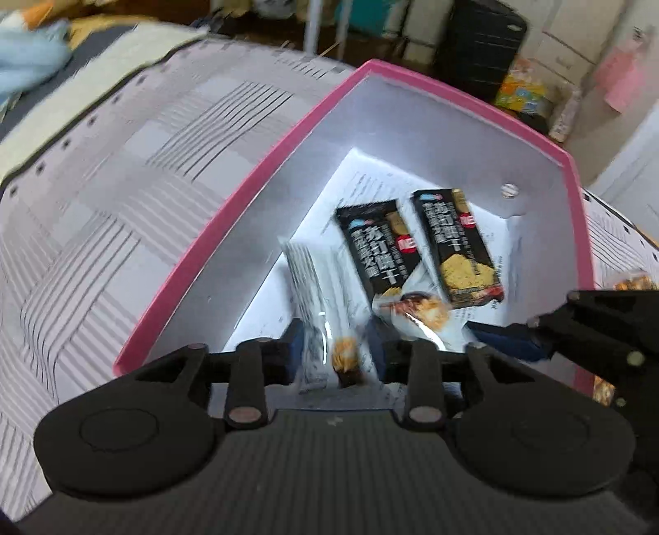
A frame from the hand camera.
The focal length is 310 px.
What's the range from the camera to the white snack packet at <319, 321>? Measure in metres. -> 0.147 metres
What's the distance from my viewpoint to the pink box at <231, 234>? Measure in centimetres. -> 14.7 centimetres
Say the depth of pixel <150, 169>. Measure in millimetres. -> 263 millimetres
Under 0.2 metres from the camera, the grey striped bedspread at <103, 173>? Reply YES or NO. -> NO
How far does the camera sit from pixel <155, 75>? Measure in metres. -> 0.373 metres
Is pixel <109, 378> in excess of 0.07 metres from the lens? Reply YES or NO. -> YES
